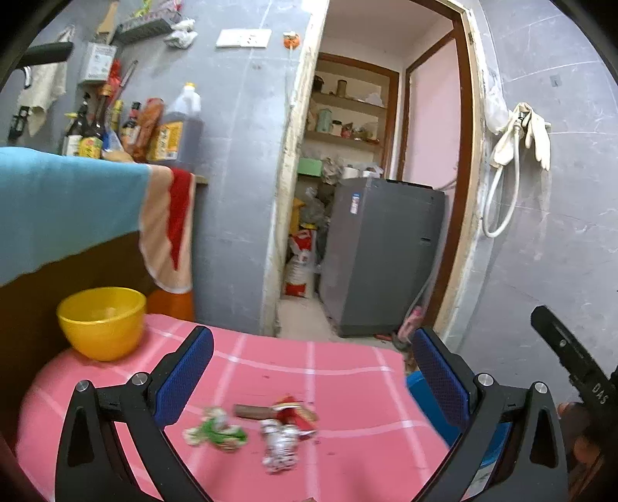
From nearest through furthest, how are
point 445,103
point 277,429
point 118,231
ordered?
point 277,429, point 118,231, point 445,103

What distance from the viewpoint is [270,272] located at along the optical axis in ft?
2.370

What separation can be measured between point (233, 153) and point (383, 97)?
187.0 centimetres

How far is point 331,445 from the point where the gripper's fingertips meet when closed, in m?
0.161

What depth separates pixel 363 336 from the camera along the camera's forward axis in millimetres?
1268

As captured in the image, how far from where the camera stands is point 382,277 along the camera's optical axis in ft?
3.845

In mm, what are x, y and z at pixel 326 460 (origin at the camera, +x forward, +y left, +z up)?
(164, -16, -190)

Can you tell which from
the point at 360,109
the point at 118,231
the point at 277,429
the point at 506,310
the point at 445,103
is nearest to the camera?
the point at 277,429

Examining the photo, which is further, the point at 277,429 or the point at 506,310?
the point at 506,310

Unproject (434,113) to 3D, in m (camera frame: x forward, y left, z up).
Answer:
(1.205, -0.829, 0.979)

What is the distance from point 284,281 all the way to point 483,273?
1.276m

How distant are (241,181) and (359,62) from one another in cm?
190.3

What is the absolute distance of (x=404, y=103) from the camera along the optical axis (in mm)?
1580

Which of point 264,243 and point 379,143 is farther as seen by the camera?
point 379,143

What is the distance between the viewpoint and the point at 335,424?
212 mm

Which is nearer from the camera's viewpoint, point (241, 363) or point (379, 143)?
point (241, 363)

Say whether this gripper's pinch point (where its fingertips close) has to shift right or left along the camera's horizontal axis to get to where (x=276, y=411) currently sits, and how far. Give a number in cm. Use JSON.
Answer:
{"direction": "left", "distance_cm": 3.2}

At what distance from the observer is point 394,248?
1139 mm

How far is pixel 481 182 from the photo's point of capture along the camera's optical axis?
0.700 m

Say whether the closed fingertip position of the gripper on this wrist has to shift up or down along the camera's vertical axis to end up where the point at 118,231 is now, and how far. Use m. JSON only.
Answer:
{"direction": "up", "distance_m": 0.079}

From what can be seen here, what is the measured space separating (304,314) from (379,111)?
1816 mm

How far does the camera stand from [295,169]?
0.670 metres

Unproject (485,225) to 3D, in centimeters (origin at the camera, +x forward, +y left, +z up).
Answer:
(62.8, -58.3, 11.5)

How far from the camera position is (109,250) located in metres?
0.268

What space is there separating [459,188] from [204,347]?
3.378ft

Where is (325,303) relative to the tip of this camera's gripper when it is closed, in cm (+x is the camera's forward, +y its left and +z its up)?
(134.1, -9.6, -23.9)

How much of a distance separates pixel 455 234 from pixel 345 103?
1.564 meters
